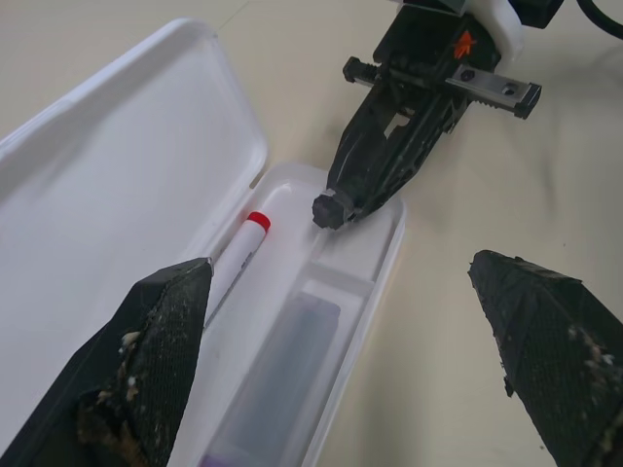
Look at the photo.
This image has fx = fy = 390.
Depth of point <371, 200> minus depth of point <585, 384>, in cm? 12.7 cm.
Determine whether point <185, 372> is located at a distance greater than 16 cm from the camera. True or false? False.
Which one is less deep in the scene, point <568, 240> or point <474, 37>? Point <474, 37>.
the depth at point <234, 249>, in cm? 21.0 cm.
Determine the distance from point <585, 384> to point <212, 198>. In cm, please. 18.6 cm.
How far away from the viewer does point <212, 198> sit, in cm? 21.2 cm.
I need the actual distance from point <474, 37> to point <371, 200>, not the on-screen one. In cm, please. 8.7 cm.
